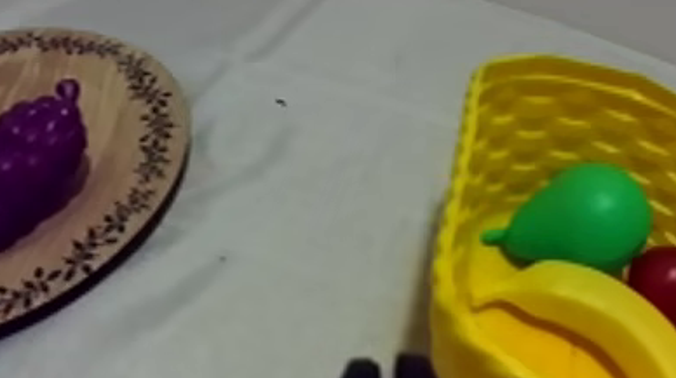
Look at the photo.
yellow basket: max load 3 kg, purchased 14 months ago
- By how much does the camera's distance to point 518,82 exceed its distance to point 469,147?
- 7.0 cm
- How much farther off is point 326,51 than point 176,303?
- 19.6 cm
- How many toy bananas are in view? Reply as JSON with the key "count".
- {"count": 1}
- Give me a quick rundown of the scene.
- A round wooden plate with a dark leafy border sits on a white cloth at left, with purple toy fruit on it. At right is a yellow woven-look plastic basket holding green, yellow and dark red toy items. Two dark gripper tips poke in at the bottom edge.
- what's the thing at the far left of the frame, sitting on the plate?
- It's a purple toy bunch of grapes, partly cut off by the frame edge.
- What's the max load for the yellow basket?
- The yellow basket's max load is 3 kg.
